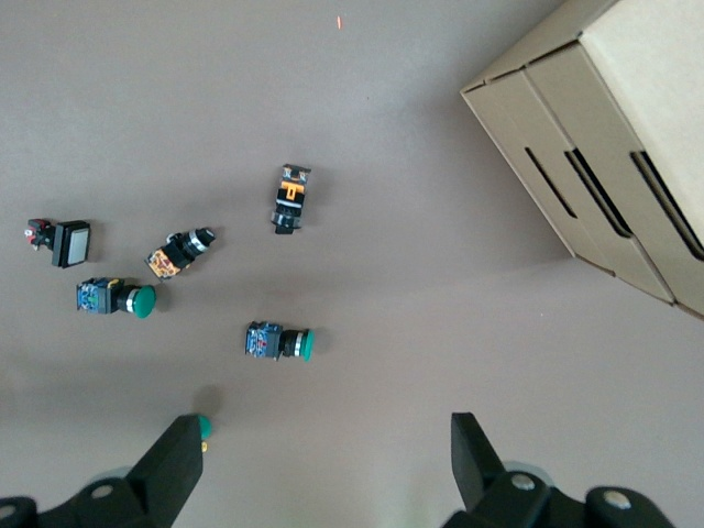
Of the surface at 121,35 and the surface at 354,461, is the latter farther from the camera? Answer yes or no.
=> yes
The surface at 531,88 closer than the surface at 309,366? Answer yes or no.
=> yes
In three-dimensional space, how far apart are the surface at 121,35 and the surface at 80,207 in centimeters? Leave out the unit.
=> 19.2
